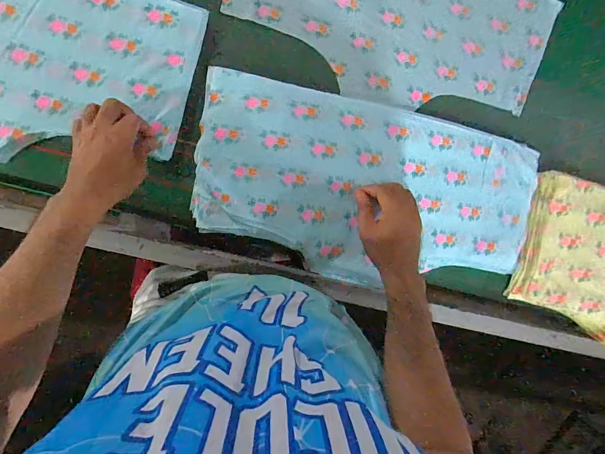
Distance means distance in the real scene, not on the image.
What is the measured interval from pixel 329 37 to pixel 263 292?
401mm

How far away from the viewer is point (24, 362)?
12.86 inches

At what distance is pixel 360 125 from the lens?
0.532 m

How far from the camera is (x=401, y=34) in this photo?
562 millimetres

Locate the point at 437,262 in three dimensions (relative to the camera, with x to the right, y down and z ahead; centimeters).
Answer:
(22.3, 5.9, 57.7)

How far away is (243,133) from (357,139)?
0.572 ft

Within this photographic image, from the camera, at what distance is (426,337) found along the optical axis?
467mm

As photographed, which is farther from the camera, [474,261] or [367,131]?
[474,261]

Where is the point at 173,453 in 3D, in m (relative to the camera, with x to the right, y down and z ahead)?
(-0.073, 0.128, 0.193)

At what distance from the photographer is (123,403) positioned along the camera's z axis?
238mm

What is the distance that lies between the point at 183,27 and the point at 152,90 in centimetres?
9.8

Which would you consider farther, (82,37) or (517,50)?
(517,50)

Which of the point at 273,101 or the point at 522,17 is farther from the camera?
the point at 522,17

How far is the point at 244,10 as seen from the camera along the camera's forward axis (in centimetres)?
50.5

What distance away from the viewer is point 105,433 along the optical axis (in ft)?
0.687

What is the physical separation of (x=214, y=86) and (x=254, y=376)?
1.309 feet

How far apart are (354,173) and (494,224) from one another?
10.08 inches

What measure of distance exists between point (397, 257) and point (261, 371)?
26.4 cm

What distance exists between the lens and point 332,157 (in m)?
0.532

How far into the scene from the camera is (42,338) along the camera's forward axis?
1.149 ft

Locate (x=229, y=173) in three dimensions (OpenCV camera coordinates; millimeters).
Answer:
(-106, -77, 493)
